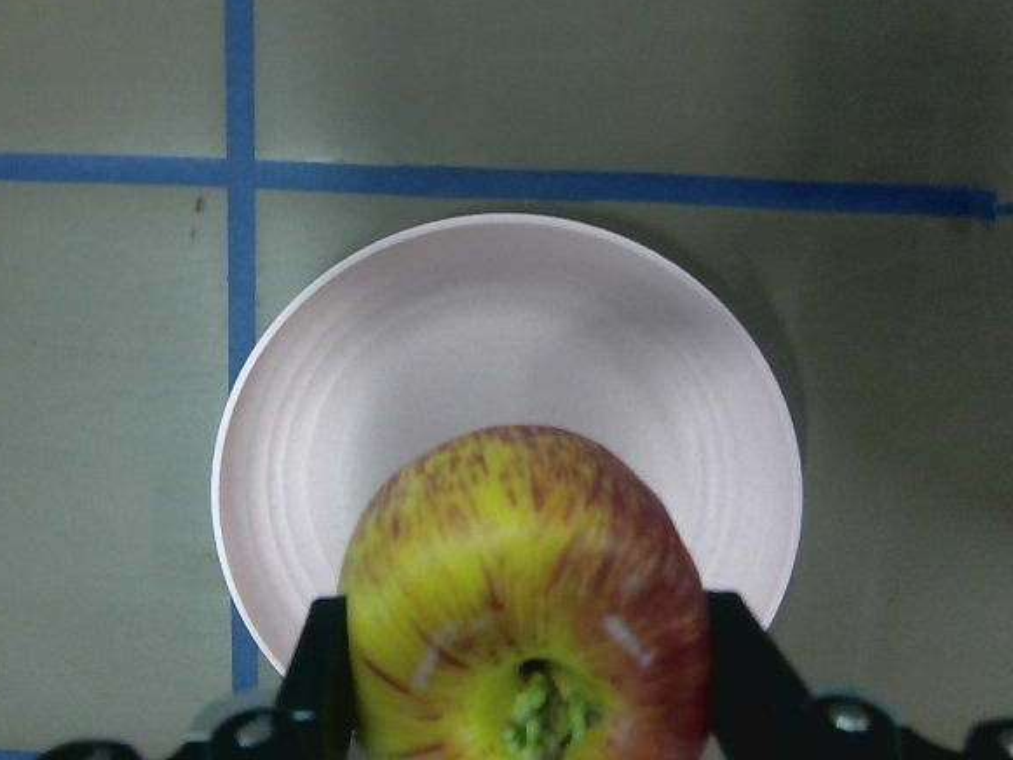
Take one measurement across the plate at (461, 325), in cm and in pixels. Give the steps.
True size ≈ 19.0 cm
Edges: (216, 457), (785, 404)
Size in pixels = sqrt((785 - 216)^2 + (457 - 404)^2) = 571 px
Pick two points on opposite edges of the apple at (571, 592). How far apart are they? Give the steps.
True size ≈ 6.1 cm
Edges: (344, 592), (705, 592)
Size in pixels = 705 - 344 = 361 px
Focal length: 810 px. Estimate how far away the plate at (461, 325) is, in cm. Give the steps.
Distance = focal length * true size / size in pixels = 810 * 19.0 / 571 = 27.0 cm
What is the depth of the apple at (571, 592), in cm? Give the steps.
Distance = focal length * true size / size in pixels = 810 * 6.1 / 361 = 13.7 cm
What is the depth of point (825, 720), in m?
0.11
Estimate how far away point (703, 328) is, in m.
0.27
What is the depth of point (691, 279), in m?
0.26
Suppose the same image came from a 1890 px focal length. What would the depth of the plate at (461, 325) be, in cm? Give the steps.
Distance = focal length * true size / size in pixels = 1890 * 19.0 / 571 = 62.9 cm
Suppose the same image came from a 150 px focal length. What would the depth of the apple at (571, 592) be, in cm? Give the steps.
Distance = focal length * true size / size in pixels = 150 * 6.1 / 361 = 2.5 cm
